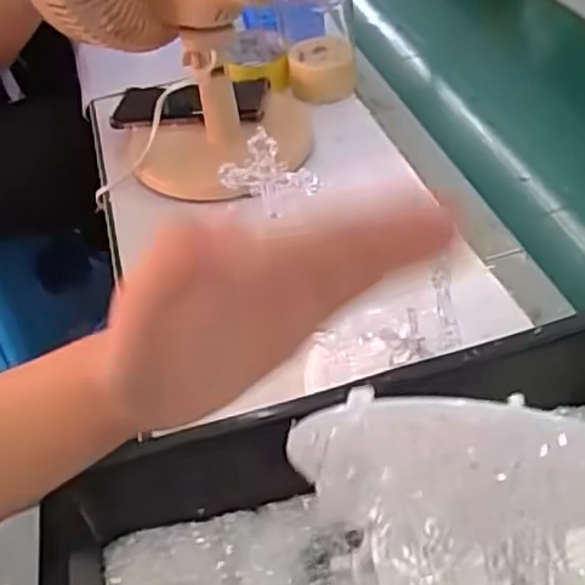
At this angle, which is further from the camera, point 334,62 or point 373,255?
point 334,62

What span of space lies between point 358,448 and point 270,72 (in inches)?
25.50

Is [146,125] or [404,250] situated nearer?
[404,250]

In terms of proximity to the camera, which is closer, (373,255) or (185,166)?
(373,255)

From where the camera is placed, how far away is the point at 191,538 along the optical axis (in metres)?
0.46

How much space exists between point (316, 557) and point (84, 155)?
2.325 feet

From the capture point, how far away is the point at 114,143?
30.91 inches

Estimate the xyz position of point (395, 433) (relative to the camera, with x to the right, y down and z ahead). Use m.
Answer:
(0.035, 0.046, 0.254)

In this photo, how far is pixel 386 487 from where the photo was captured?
26.4 cm

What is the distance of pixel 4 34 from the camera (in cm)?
82.8

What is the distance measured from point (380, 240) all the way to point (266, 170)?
27.4cm

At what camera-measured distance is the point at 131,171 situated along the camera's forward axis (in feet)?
2.48

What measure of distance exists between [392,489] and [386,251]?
115 millimetres

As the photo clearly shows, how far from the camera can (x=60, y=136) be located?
100.1cm

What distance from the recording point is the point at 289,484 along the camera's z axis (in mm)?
474

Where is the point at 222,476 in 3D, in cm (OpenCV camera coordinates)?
(-4.1, 10.8, 46.5)

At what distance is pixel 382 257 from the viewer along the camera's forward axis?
1.124 feet

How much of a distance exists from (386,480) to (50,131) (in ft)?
2.85

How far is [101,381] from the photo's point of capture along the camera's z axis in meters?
0.32

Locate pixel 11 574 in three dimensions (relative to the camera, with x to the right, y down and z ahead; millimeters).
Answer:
(-371, 368, 1057)

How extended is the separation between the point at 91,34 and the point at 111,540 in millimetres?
431
